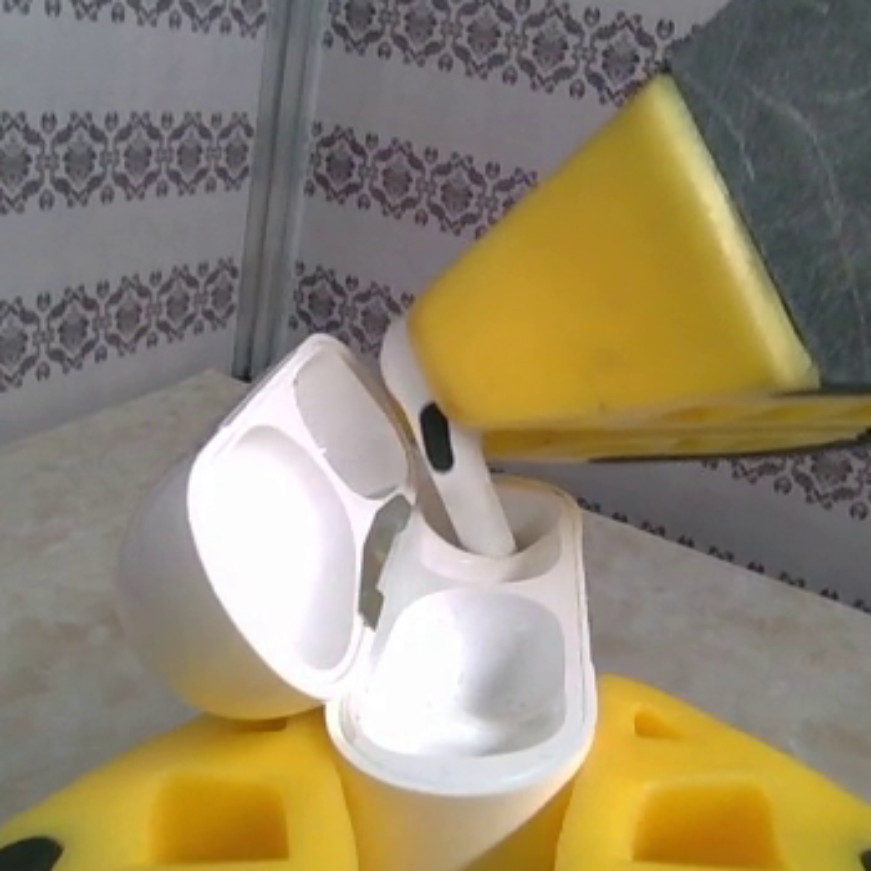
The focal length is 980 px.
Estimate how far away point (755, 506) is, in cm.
79.5
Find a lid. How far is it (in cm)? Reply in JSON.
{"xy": [292, 484], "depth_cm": 8.7}
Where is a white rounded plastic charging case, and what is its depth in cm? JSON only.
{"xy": [446, 658], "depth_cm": 8.6}
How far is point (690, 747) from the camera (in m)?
0.075
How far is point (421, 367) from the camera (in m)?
0.110
